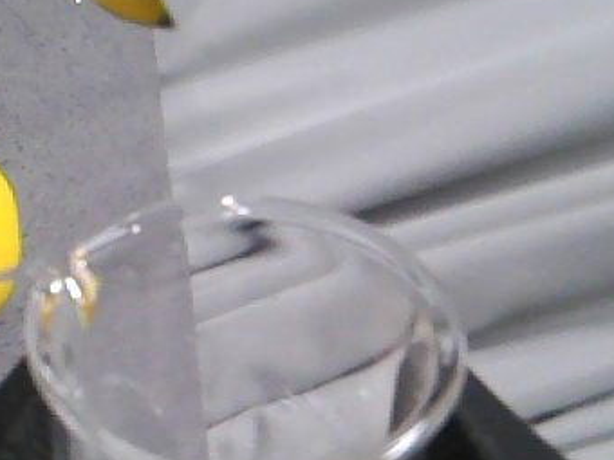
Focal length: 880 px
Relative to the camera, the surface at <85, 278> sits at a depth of 107 mm.
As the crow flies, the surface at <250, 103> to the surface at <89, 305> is 680 mm.
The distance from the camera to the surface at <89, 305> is 107 mm.
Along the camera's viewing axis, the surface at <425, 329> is 105 mm out.
